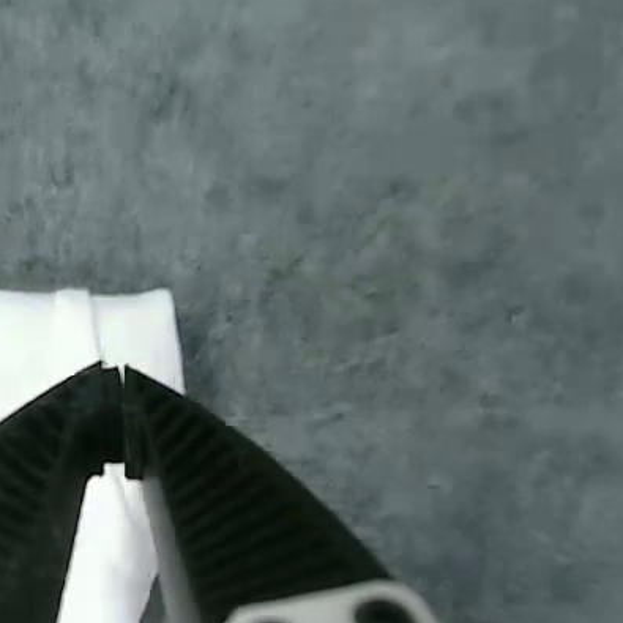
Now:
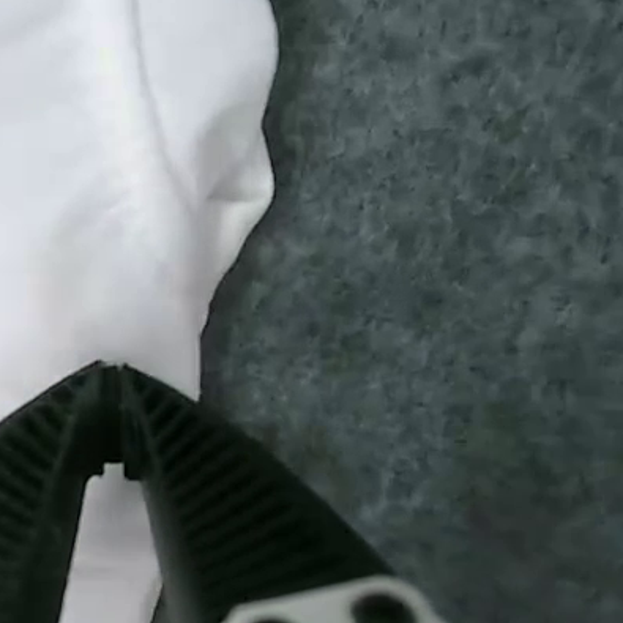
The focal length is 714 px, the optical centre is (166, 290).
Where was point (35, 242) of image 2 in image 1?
hidden
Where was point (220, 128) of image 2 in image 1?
hidden
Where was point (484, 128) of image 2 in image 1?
[348, 457]
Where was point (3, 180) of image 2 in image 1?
hidden
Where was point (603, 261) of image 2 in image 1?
[440, 548]
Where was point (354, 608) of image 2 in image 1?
on the gripper
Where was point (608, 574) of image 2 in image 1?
out of view
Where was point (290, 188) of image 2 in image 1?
hidden
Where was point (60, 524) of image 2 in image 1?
on the gripper
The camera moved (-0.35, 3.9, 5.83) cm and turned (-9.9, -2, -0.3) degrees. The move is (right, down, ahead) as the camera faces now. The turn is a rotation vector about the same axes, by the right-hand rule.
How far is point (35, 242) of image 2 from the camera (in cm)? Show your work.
Match in image 1: hidden, so can't triangulate
Depth by eye ≈ 12.3 cm
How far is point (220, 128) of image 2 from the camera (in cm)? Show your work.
Match in image 1: hidden, so can't triangulate
Depth by eye ≈ 11.9 cm
